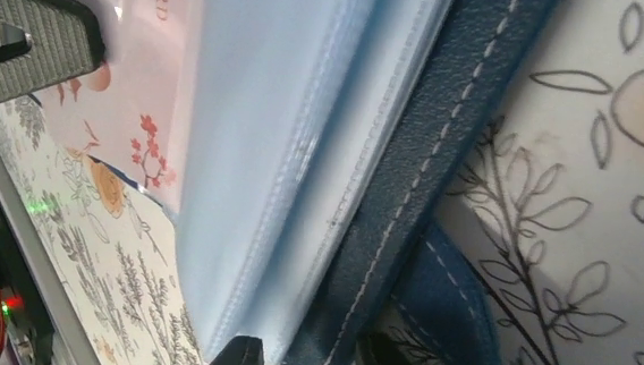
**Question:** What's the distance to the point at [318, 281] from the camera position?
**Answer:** About 9.0 cm.

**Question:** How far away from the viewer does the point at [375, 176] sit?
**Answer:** About 7.7 cm.

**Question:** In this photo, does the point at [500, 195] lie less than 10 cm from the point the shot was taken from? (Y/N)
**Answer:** Y.

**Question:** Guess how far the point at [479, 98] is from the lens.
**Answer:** About 6.4 cm.

